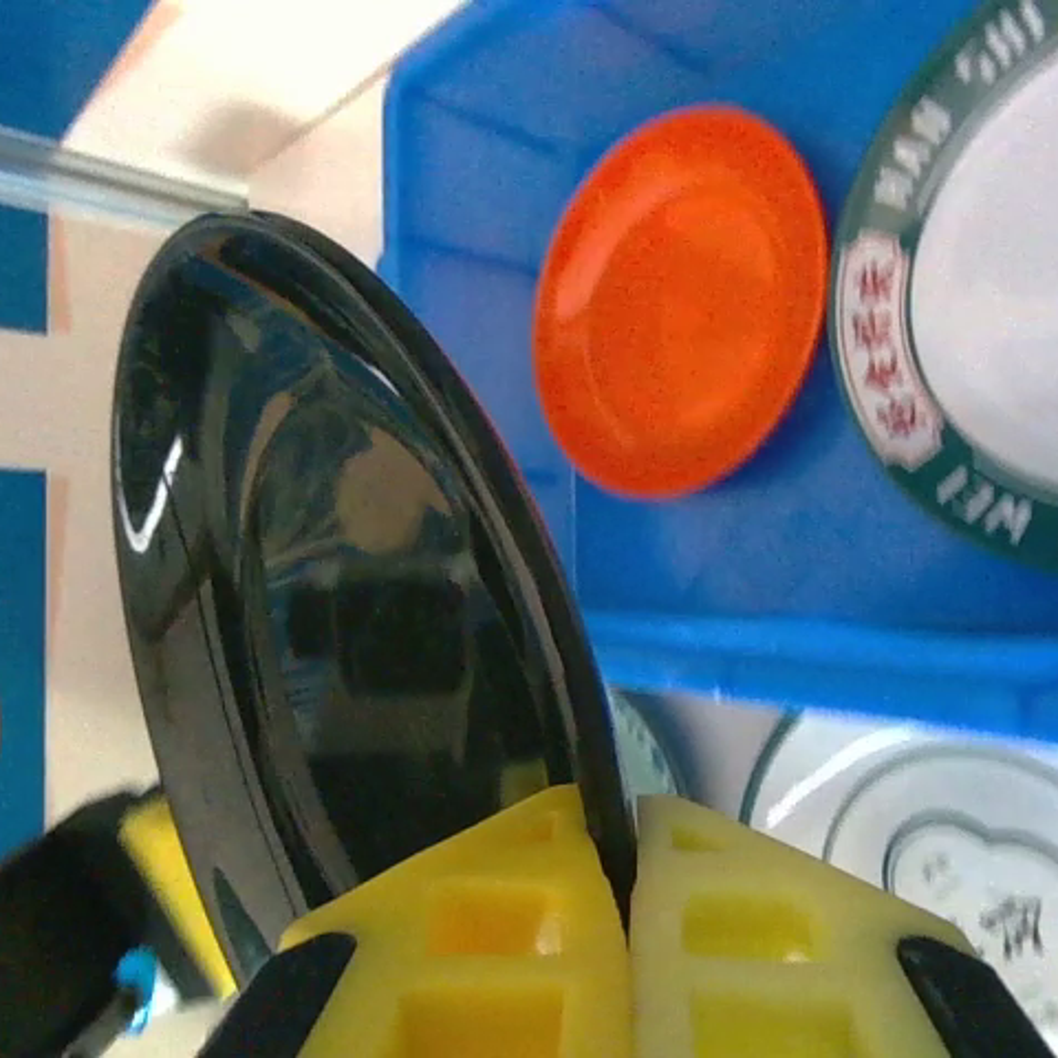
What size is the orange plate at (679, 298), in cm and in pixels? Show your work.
True span ≈ 15.0 cm
Edges: (637, 497), (723, 107)
Span in pixels = sqrt((723 - 637)^2 + (497 - 107)^2) = 399 px
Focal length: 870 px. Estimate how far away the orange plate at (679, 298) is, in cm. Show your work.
Depth = focal length * true span / span in pixels = 870 * 15.0 / 399 = 32.7 cm
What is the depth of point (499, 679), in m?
0.128
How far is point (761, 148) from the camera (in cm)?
30.9
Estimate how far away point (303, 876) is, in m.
0.171
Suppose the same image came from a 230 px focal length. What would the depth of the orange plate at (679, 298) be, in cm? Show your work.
Depth = focal length * true span / span in pixels = 230 * 15.0 / 399 = 8.6 cm
